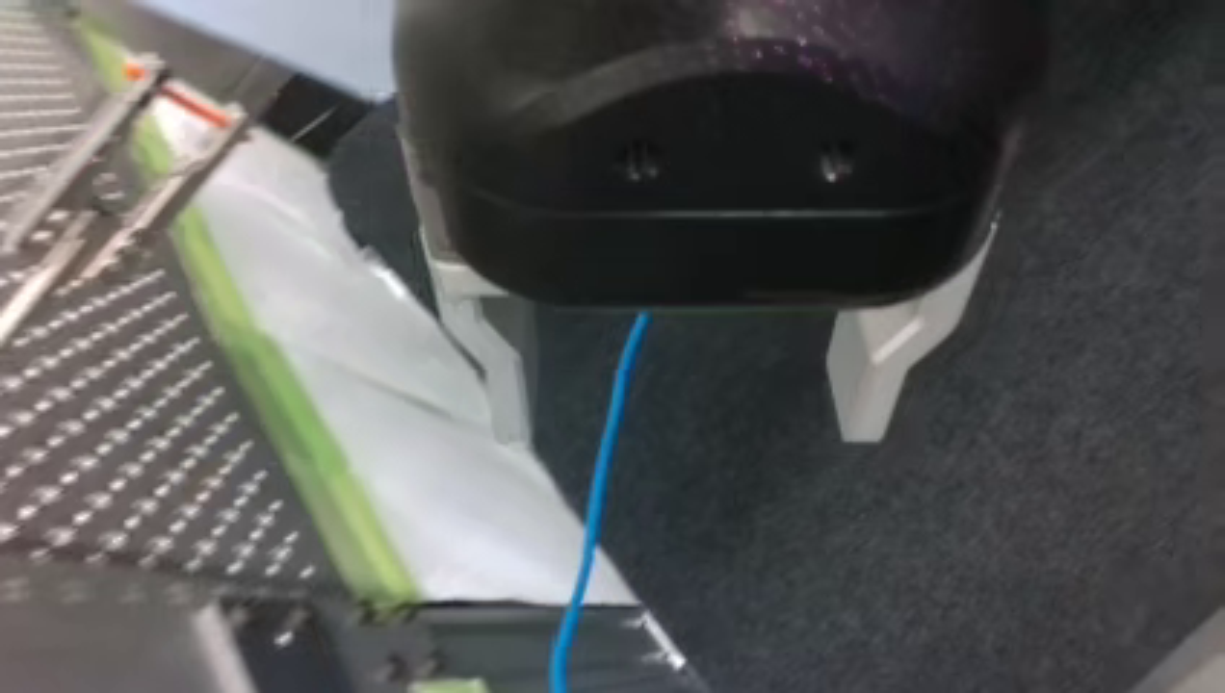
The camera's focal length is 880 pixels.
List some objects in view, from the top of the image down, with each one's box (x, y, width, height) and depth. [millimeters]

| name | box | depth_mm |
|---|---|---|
| green tape | [78, 20, 344, 586] | 476 |
| metal bracket | [0, 58, 248, 288] | 240 |
| white plastic sheet | [196, 133, 385, 470] | 580 |

